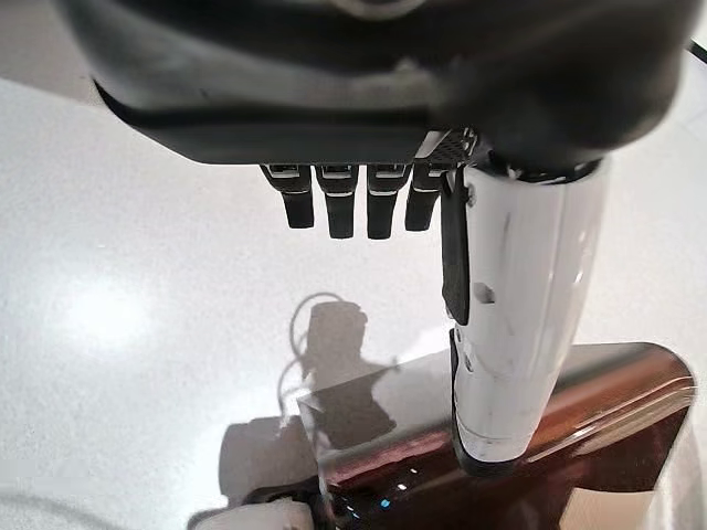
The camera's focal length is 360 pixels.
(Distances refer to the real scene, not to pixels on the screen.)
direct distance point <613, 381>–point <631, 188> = 740 mm.
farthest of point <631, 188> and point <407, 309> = Point <631, 188>.
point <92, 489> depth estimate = 447 mm.
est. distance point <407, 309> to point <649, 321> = 465 mm.
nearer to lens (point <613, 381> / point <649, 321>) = Point <613, 381>.
